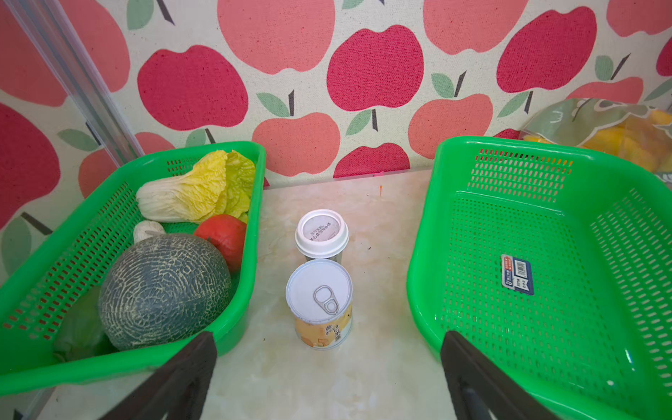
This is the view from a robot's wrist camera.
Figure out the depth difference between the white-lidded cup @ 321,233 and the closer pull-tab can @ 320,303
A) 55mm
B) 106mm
A

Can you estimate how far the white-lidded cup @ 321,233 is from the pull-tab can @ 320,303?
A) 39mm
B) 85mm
B

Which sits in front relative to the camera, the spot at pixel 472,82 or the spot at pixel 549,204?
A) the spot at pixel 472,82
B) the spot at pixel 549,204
B

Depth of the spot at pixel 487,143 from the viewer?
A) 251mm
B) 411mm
B

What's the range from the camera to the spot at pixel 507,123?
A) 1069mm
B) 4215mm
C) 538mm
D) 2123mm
C

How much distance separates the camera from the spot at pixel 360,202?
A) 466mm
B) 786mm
A

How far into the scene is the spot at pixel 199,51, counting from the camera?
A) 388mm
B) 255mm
A

